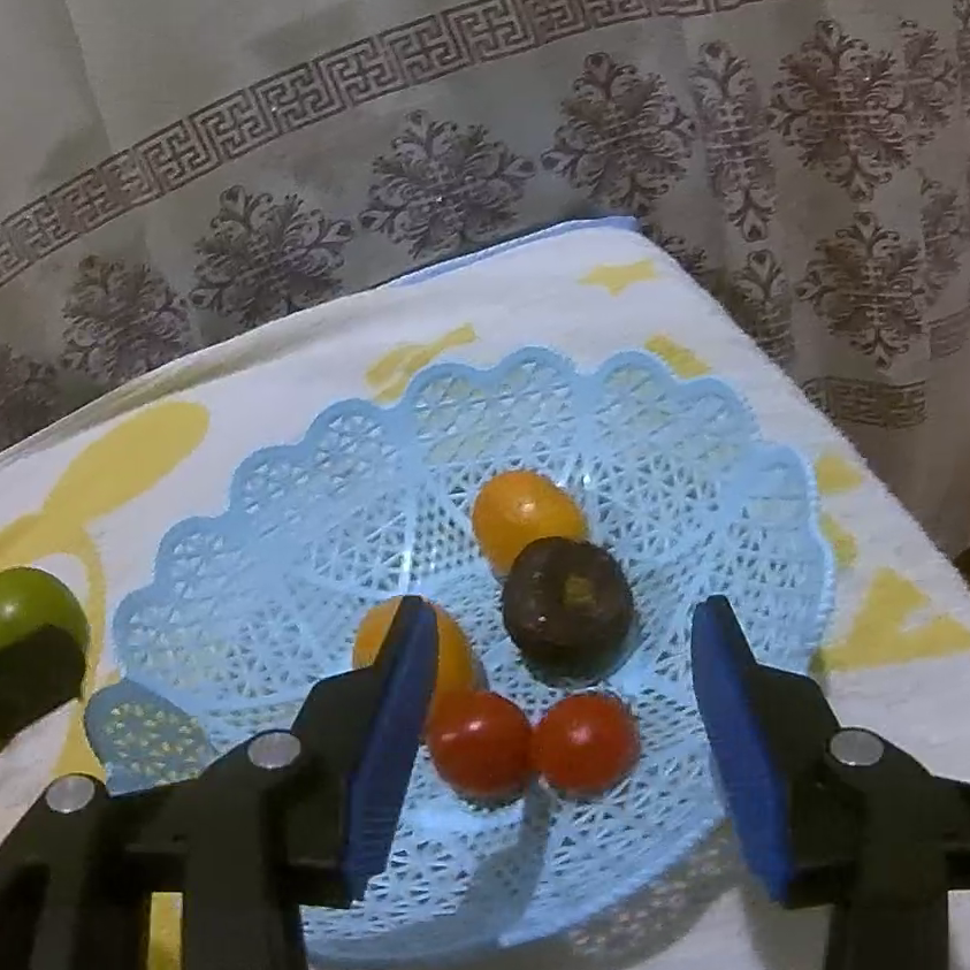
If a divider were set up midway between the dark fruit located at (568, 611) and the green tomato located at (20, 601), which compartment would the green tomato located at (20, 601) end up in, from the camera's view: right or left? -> left
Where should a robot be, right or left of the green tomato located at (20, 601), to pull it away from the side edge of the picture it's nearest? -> right
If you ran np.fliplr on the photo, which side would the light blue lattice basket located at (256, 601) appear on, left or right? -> right
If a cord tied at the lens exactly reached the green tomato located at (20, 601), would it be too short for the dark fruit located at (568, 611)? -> yes
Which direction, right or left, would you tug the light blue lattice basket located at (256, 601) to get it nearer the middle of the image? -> right
